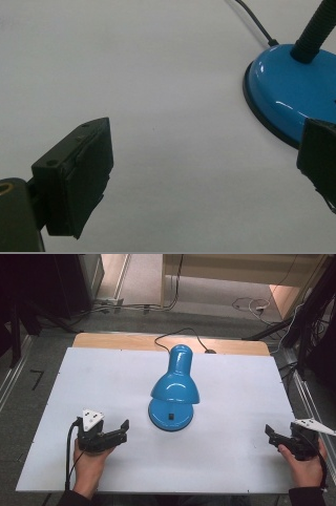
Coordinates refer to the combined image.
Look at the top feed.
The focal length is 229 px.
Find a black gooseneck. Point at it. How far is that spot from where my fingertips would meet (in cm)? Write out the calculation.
Where the fingertips would meet: pixel (202, 130), depth ≈ 11.2 cm
Black gooseneck: pixel (320, 24), depth ≈ 20.5 cm
Forward = object depth - fingertip depth = 20.5 - 11.2 = 9.3 cm
Right of the fingertips ≈ 11.6 cm
Down from the fingertips ≈ -9.4 cm
Straight-line distance = √(forward² + right² + down²) = √(9.3² + 11.6² + (-9.4)²) = 17.6 cm
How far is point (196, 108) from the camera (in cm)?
20.5
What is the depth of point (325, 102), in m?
0.20
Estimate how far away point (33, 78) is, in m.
0.20
